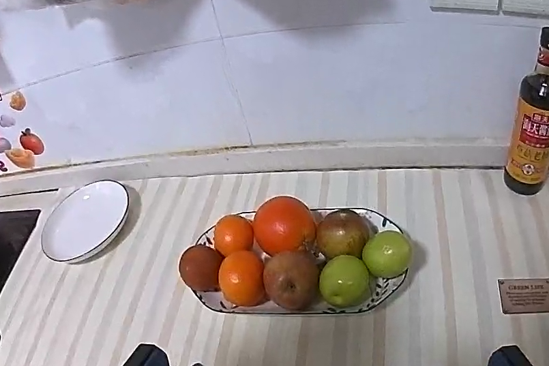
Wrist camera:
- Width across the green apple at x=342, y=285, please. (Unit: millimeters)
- 53 mm
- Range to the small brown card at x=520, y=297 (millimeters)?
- 470 mm
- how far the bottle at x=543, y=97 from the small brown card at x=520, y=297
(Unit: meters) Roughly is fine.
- 0.25 m
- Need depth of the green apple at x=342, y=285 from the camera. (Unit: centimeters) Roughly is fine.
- 45 cm
